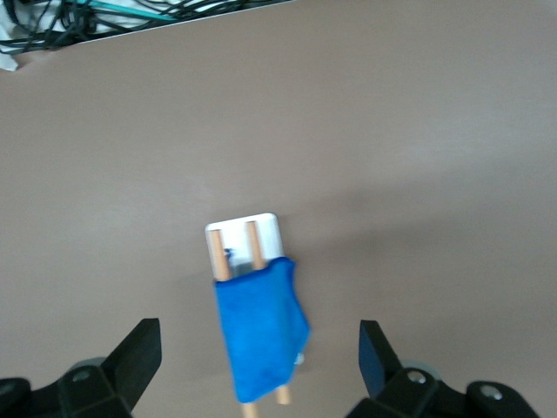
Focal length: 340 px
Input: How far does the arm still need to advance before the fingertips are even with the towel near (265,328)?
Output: Approximately 23.7 cm.
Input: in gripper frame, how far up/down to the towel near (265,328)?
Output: Down 10.0 cm.
